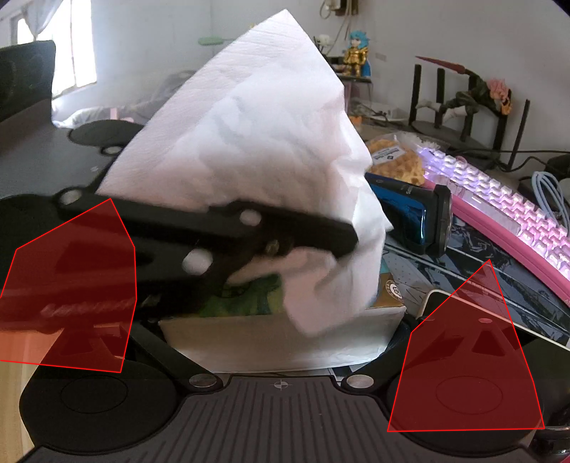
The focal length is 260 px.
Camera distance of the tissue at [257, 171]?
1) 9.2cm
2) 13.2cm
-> 1
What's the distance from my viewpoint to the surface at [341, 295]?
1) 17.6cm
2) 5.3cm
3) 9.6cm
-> 3
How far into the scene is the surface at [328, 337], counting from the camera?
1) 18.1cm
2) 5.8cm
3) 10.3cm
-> 3
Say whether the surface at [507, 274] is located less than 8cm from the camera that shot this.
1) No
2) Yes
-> 1
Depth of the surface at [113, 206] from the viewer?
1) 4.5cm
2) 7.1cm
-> 2
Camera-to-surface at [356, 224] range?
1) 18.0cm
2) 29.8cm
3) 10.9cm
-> 3
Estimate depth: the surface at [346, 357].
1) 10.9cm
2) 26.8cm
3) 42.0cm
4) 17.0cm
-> 1
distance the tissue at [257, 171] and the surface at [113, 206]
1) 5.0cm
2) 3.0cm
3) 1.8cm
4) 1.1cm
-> 1
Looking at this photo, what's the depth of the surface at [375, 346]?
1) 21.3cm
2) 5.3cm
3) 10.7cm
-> 3
